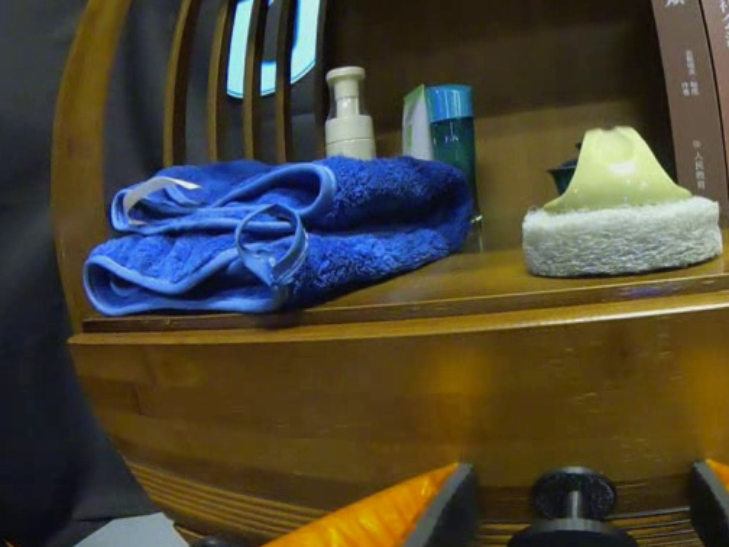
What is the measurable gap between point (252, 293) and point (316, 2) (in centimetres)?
49.6

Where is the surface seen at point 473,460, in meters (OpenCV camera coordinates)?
(0.029, 0.066, 0.134)

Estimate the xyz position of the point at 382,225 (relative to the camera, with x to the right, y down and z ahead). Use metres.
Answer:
(0.008, -0.026, 0.225)

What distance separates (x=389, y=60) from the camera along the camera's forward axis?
1.628 ft

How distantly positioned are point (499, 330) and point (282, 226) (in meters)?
0.097

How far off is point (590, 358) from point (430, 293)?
0.208 feet

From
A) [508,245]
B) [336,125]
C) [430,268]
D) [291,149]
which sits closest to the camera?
[430,268]

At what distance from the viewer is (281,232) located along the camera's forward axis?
0.591 ft

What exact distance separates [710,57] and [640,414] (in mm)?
292

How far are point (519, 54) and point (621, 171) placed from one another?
37.0 centimetres

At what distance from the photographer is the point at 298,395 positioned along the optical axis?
158 mm

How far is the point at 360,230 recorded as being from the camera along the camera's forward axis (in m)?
0.209

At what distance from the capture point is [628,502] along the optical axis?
4.50 inches

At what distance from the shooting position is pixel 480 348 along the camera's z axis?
125 mm

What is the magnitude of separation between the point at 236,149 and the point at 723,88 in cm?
38.3

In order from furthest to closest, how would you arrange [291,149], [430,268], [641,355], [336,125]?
[291,149] → [336,125] → [430,268] → [641,355]

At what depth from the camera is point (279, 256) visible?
163mm

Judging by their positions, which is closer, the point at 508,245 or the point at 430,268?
the point at 430,268

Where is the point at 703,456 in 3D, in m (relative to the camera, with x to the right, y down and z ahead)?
(0.092, 0.064, 0.102)

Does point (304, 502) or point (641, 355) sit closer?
point (641, 355)

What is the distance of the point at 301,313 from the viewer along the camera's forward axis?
0.559ft

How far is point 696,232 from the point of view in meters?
0.124

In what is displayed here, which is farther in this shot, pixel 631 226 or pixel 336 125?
pixel 336 125
